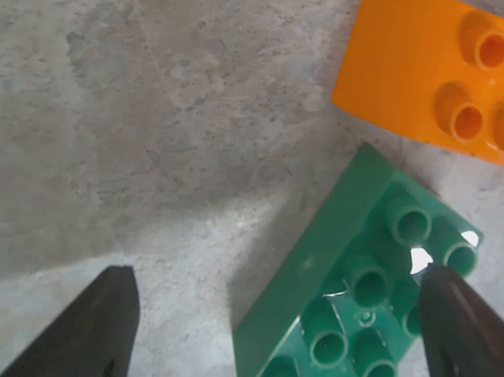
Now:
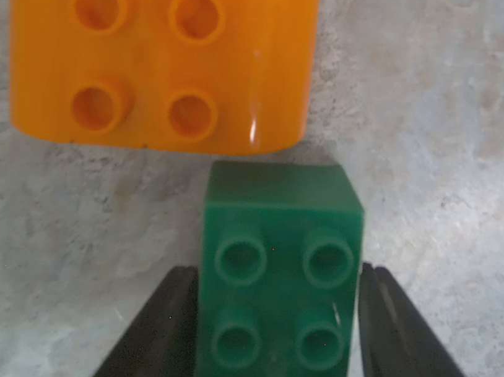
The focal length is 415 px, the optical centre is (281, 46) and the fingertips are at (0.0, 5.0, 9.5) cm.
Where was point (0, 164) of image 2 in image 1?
[297, 146]
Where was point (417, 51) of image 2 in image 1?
out of view
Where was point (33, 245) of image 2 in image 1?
[301, 217]
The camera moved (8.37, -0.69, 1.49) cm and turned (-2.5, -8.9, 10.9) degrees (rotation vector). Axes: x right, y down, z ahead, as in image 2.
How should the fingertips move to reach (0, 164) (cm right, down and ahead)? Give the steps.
Match in image 1: (297, 146)
Lens distortion: small
Corrected for the turn = (297, 146) rotated by (2.5, 8.9, -10.9) degrees = (379, 118)
Disparity in x = 379 - 0 = 379 px
Pixels from centre = 379 - 281 = 98 px
Depth = (focal length * move right - pixels from centre * move ahead) / disparity = (415 * 8.37 - 98 * 1.49) / 379 = (3473.55 - 146.02) / 379 = 3327.53 / 379 = 8.8 cm
Right of the camera ≈ -5.9 cm
Down from the camera ≈ 2.3 cm
From the fingertips = (right, down, depth) - fingertips = (-5.9, 2.3, 8.8) - (0.0, 5.0, 9.5) = (-5.9, -2.7, -0.7) cm
Between the fingers? no
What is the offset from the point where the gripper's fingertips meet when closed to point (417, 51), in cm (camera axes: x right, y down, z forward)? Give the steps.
Match in image 1: out of view, so can't triangulate
Depth ≈ 9.2 cm
Right of the camera = (x - centre x) * depth / focal length = (417 - 281) * 9.2 / 415 = 3.0 cm
Down from the camera = (y - centre y) * depth / focal length = (51 - 46) * 9.2 / 415 = 0.1 cm
From the fingertips = (right, down, depth) - fingertips = (3.0, 0.1, 9.2) - (0.0, 5.0, 9.5) = (3.0, -4.9, -0.3) cm
Between the fingers? no
